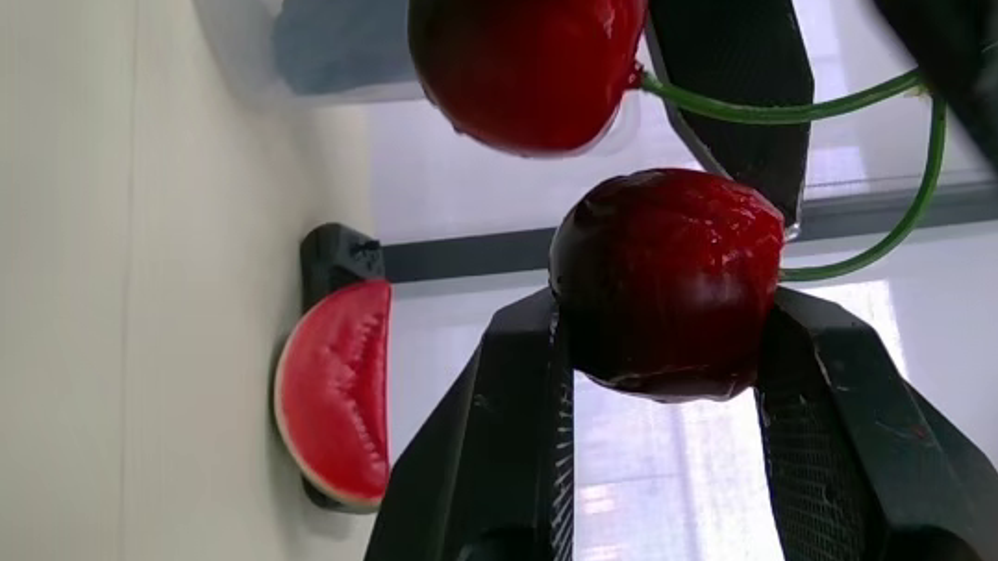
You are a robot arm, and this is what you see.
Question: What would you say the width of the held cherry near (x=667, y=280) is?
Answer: Approximately 2.8cm

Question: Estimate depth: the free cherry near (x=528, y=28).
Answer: Approximately 9.0cm

